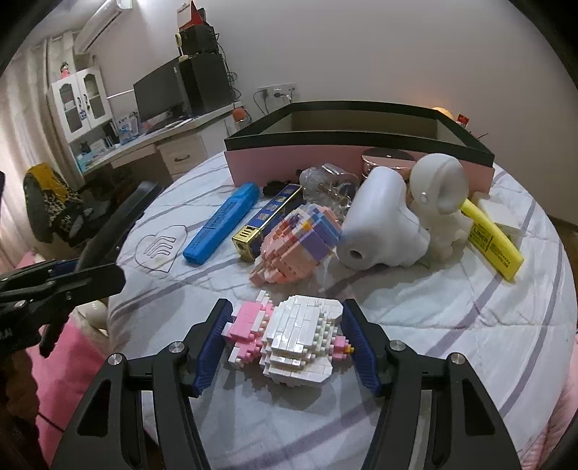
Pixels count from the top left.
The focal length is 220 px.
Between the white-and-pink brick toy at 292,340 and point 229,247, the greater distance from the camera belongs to point 229,247.
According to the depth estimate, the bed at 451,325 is 9 centimeters from the camera.
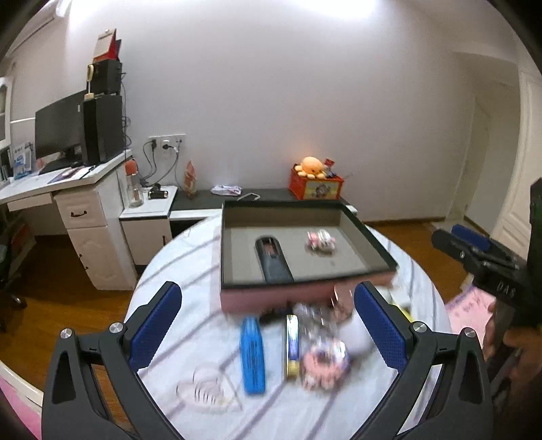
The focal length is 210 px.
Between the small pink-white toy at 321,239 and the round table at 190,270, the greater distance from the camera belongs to the small pink-white toy.
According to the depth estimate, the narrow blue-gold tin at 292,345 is 21 centimeters from the camera.
